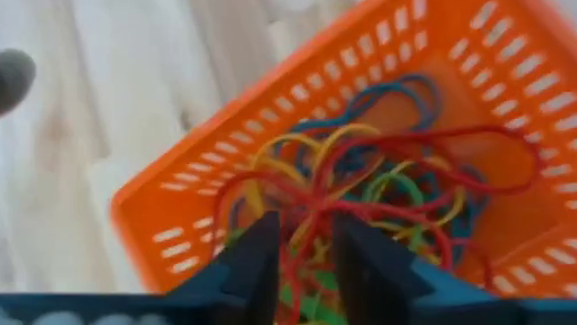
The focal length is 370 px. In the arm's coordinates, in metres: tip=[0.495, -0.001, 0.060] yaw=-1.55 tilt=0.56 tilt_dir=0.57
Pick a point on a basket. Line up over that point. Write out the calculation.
Basket: at (459, 24)
Where the gripper would land: (329, 223)
Gap right in the picture: about 0.050 m
Gap up in the picture: about 0.072 m
Picture right, in the arm's axes = (cos(yaw), sin(yaw)) = (cos(-1.55), sin(-1.55)) = (0.021, -1.000)
Picture up, in the arm's axes = (-sin(yaw), cos(yaw)) = (1.000, 0.021)
Move = gap right * picture right + gap up * picture up = 0.050 * (0.021, -1.000) + 0.072 * (1.000, 0.021) = (0.073, -0.048) m
Goal = tip + move = (0.495, -0.001) + (0.073, -0.048) = (0.568, -0.049) m
Length of the move = sqrt(0.073^2 + (-0.048)^2) = 0.087 m
Lined up before the move (within 0.02 m)? 0.087 >= 0.02, so no
